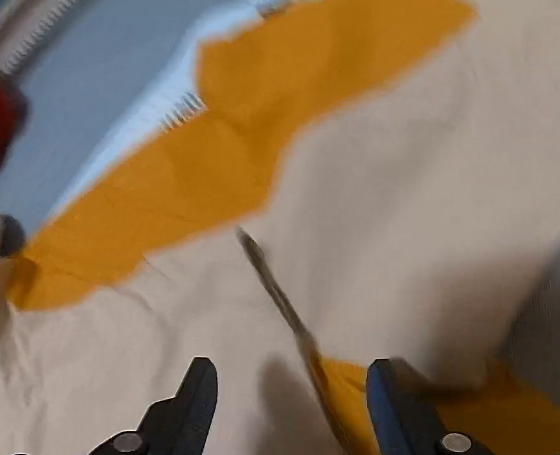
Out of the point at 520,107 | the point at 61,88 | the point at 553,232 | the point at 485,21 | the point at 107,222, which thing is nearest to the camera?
the point at 553,232

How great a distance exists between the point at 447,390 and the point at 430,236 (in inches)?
2.25

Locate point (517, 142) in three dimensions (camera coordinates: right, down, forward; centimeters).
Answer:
(10.0, -3.9, 14.2)

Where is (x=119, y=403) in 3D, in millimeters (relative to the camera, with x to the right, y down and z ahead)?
(-92, 98, 193)

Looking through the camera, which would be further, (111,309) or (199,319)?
(111,309)

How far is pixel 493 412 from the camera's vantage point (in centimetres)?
11.1

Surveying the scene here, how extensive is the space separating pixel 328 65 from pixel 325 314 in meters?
0.127

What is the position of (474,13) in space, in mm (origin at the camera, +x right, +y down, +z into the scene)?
(115, -133, 190)

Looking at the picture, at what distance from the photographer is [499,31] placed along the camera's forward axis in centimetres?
17.6

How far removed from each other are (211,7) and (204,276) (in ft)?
0.990

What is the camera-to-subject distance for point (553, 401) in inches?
4.34

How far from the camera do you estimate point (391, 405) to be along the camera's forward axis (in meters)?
0.089

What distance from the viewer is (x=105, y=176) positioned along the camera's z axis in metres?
0.280

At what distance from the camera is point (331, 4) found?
0.717 feet

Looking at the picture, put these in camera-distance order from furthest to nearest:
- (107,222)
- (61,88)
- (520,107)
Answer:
1. (61,88)
2. (107,222)
3. (520,107)

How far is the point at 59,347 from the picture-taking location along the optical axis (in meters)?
0.235

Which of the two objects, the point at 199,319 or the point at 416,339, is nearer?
the point at 416,339

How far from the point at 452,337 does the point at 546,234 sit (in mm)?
53

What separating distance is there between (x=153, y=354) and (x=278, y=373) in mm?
77

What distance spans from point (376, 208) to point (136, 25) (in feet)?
1.441

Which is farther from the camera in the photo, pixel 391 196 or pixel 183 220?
pixel 183 220

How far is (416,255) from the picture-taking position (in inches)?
5.52

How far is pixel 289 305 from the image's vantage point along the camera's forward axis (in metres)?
0.167
